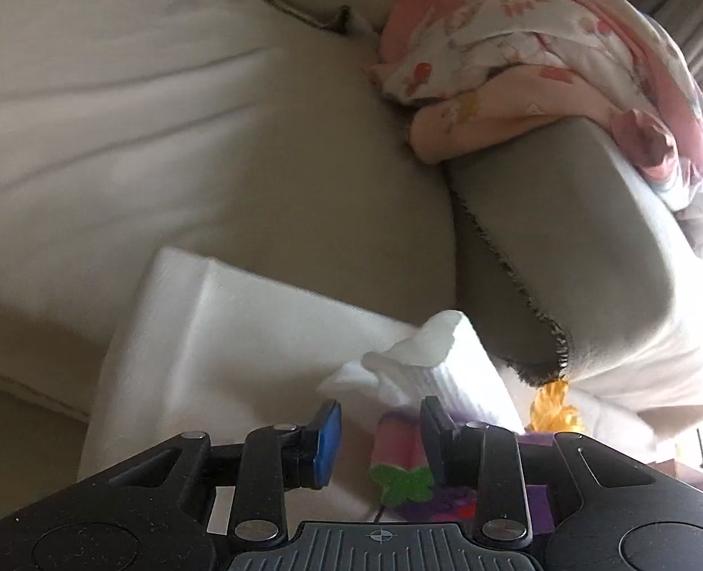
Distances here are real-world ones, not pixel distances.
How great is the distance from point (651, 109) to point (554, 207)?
7.66 inches

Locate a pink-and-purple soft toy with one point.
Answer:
(393, 445)

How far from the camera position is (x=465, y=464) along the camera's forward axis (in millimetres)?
94

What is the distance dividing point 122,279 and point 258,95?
9.18 inches

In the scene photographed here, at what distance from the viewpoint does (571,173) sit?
34.4 centimetres

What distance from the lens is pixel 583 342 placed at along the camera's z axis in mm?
228

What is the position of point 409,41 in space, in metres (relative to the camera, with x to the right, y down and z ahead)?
(0.075, -0.340, 0.511)

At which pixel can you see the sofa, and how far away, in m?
[154,133], 0.291 m

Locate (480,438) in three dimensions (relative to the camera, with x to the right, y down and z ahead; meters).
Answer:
(0.032, 0.038, 0.095)

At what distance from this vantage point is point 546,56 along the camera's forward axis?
37.0 centimetres

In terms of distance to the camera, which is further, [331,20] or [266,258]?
[331,20]

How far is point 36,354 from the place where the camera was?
0.20 m

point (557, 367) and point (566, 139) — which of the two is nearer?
point (557, 367)

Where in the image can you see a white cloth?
(435, 363)

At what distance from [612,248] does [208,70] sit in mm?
394

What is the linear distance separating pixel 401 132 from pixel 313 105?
0.418 ft

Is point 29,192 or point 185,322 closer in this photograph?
point 185,322

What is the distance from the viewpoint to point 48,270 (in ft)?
0.71

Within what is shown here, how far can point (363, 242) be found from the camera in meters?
0.36

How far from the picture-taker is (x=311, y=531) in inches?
2.39
